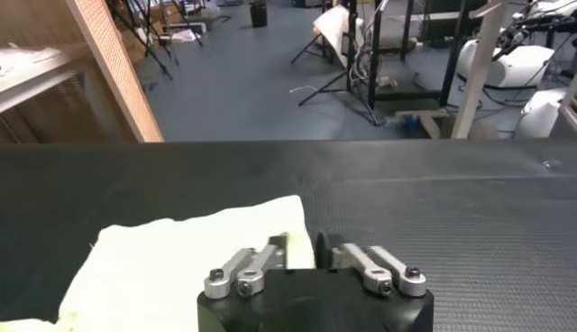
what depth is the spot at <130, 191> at 0.291 meters.
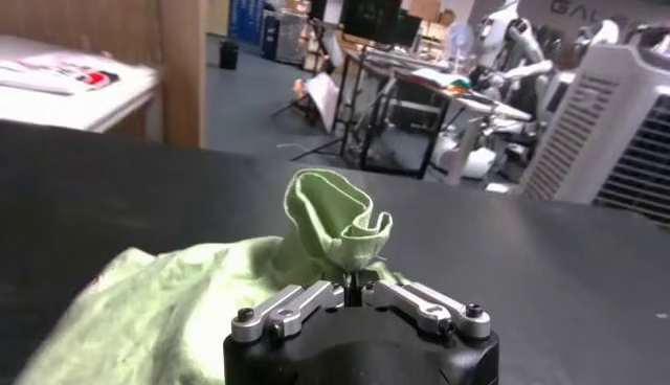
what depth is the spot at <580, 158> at 1.231 meters.
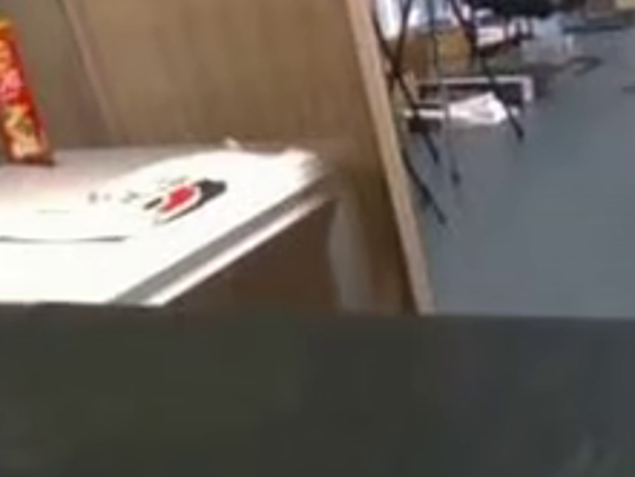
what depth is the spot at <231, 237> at 1.138 meters.
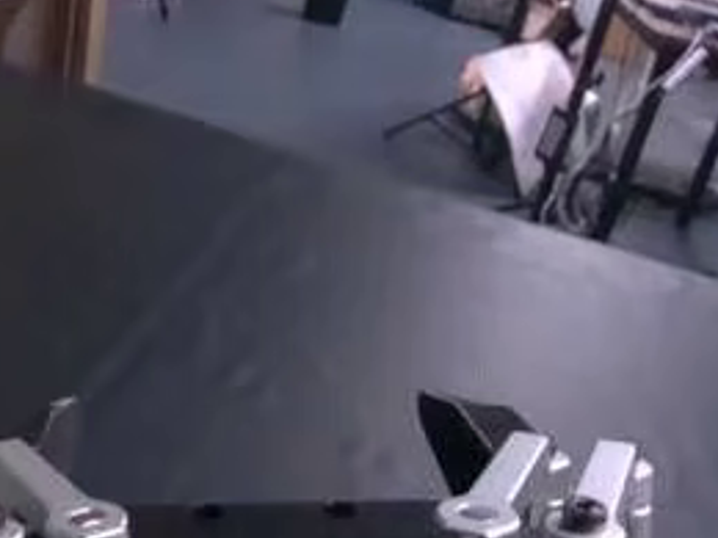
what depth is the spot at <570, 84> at 3.485 meters.
